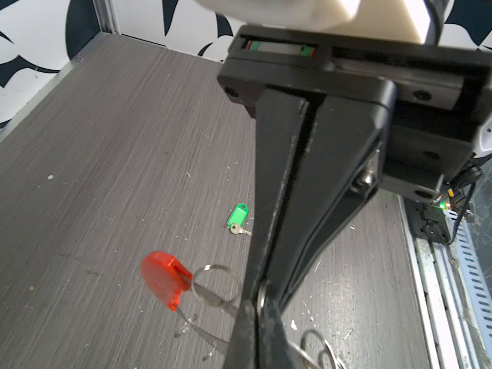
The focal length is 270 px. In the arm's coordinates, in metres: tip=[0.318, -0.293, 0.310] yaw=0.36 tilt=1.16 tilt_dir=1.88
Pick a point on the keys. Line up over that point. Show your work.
Keys: pixel (238, 216)
Spot straight below the gripper: (253, 320)
Error right in the image: about 0.012 m, after correcting for the viewing angle (in raw pixels, the point is left of the landing spot)
Error up in the image: about 0.200 m
Image right, in the arm's axes = (cos(yaw), sin(yaw)) = (cos(0.36), sin(0.36)) = (0.936, 0.352)
Image up, in the arm's axes = (-sin(yaw), cos(yaw)) = (-0.352, 0.936)
Move = error right * image right + error up * image up = 0.012 * (0.936, 0.352) + 0.200 * (-0.352, 0.936) = (-0.059, 0.191) m
New position = tip + move = (0.318, -0.293) + (-0.059, 0.191) = (0.259, -0.102) m
Length of the move = sqrt((-0.059)^2 + 0.191^2) = 0.200 m
Lined up already (within 0.02 m)? 0.200 >= 0.02, so no
